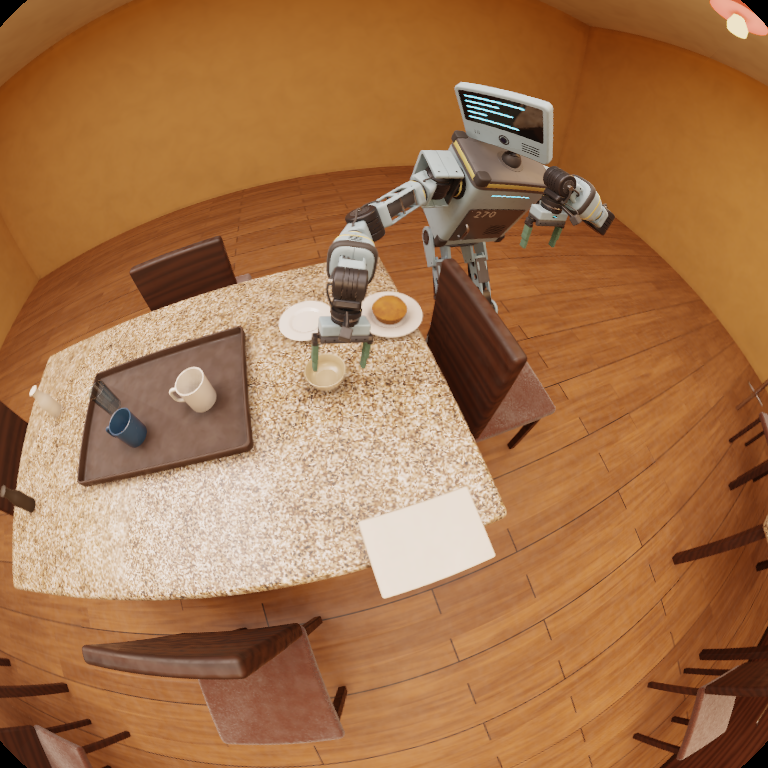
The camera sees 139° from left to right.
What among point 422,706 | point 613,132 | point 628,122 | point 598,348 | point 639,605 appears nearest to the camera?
point 422,706

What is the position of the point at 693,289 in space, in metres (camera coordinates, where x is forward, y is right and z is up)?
(2.783, 4.370, 1.334)

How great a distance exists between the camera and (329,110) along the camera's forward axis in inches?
118.17

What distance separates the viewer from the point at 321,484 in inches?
27.06

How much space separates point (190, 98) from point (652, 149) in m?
6.27

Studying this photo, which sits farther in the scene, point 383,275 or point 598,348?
point 598,348

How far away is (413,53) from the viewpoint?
8.188 feet

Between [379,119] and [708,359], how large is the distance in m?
4.99

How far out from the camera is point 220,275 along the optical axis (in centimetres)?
115.2

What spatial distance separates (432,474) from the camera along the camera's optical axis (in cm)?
70.7

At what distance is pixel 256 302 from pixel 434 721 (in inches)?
74.84

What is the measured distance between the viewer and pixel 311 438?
0.75 metres

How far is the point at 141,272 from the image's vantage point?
97.2cm

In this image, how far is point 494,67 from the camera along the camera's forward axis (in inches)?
108.19

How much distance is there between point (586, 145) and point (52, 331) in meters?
8.14

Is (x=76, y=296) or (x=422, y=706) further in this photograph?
(x=76, y=296)

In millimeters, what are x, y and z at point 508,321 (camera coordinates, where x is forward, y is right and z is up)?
(2103, 886, 445)

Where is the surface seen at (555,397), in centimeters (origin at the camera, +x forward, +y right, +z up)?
(175.5, 105.9, -8.3)

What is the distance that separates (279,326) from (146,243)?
141.80 inches

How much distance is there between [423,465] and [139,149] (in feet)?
16.02

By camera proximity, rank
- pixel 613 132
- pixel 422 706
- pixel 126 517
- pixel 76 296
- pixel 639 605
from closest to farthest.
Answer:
pixel 126 517
pixel 422 706
pixel 639 605
pixel 76 296
pixel 613 132

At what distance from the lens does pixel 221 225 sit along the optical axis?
2.92m

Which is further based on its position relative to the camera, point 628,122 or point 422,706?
point 628,122
